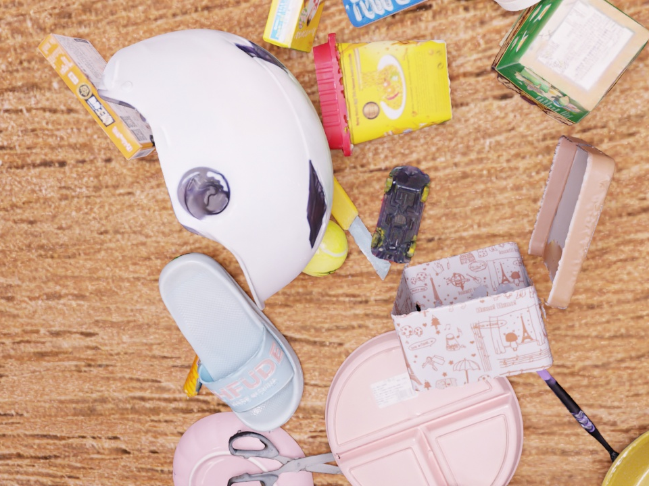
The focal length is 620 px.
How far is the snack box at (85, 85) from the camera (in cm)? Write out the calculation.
Endpoints: (52, 34), (148, 154)
True size ≈ 17.1 cm
Size in pixels = √((148 - 52)² + (154 - 34)²) = 154 px
Depth = focal length · true size / size in pixels = 620 · 17.1 / 154 = 68.8 cm
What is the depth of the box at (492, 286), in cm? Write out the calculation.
Endpoints: (563, 136), (484, 379)
True size ≈ 24.6 cm
Size in pixels = √((563 - 484)² + (379 - 136)²) = 256 px
Depth = focal length · true size / size in pixels = 620 · 24.6 / 256 = 59.6 cm
